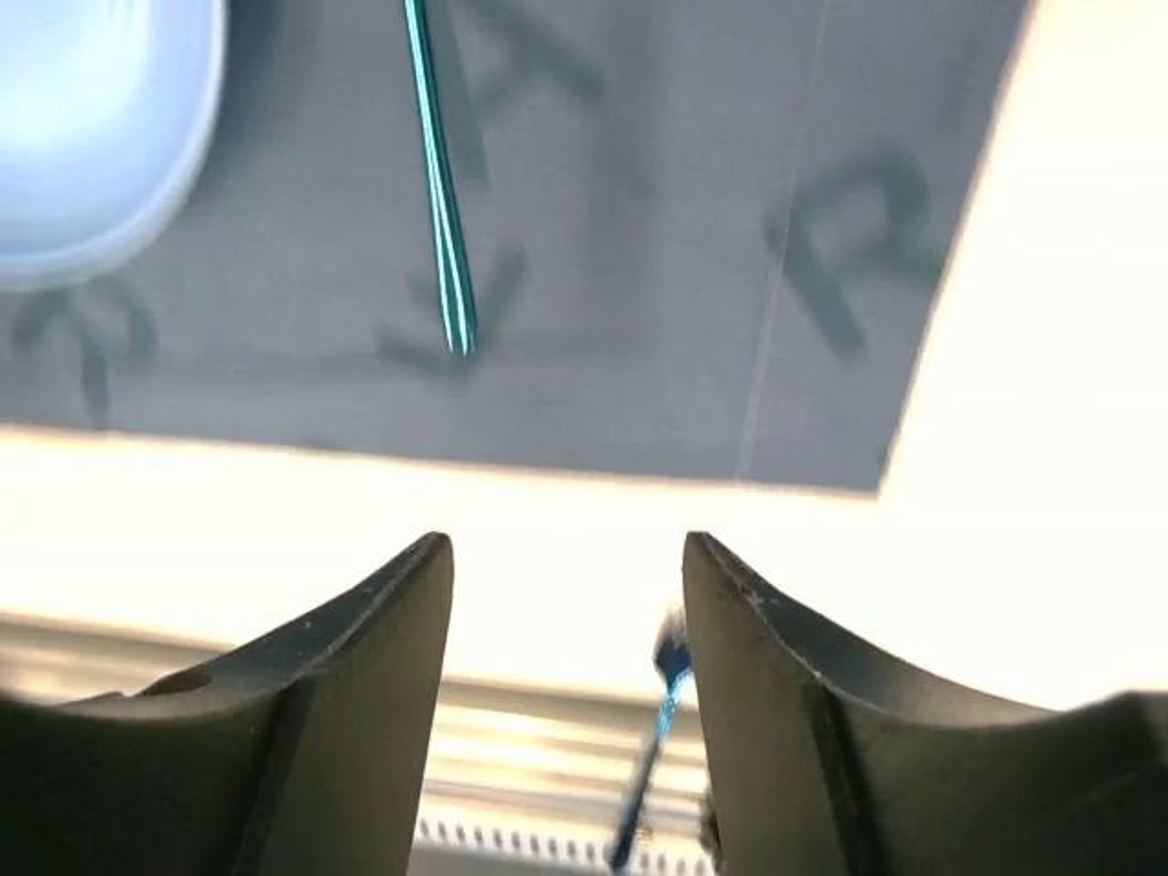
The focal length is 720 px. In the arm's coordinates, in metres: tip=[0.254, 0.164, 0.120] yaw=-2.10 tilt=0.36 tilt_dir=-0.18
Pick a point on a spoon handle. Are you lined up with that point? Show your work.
Spoon handle: pixel (438, 219)
Spot straight below the gripper: (611, 348)
Error right in the picture ≈ -0.055 m
Error up in the picture ≈ 0.040 m
Picture right, in the arm's axes = (cos(yaw), sin(yaw)) = (cos(-2.10), sin(-2.10)) = (-0.505, -0.863)
Picture up, in the arm's axes = (-sin(yaw), cos(yaw)) = (0.863, -0.505)
Move = error right · picture right + error up · picture up = -0.055 · (-0.505, -0.863) + 0.040 · (0.863, -0.505) = (0.062, 0.027) m
Goal = tip + move = (0.254, 0.164) + (0.062, 0.027) = (0.316, 0.191) m
Length of the move = √(0.062² + 0.027²) = 0.068 m
Lined up (within 0.02 m)? 0.068 ≥ 0.02, so no
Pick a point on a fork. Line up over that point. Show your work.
Fork: pixel (654, 730)
Spot straight below the gripper: (611, 348)
Error right in the picture ≈ 0.026 m
Error up in the picture ≈ -0.207 m
Picture right, in the arm's axes = (cos(yaw), sin(yaw)) = (cos(-2.10), sin(-2.10)) = (-0.505, -0.863)
Picture up, in the arm's axes = (-sin(yaw), cos(yaw)) = (0.863, -0.505)
Move = error right · picture right + error up · picture up = 0.026 · (-0.505, -0.863) + (-0.207) · (0.863, -0.505) = (-0.192, 0.082) m
Goal = tip + move = (0.254, 0.164) + (-0.192, 0.082) = (0.062, 0.246) m
Length of the move = √((-0.192)² + 0.082²) = 0.209 m
Lined up before moving (within 0.02 m)? 0.209 ≥ 0.02, so no
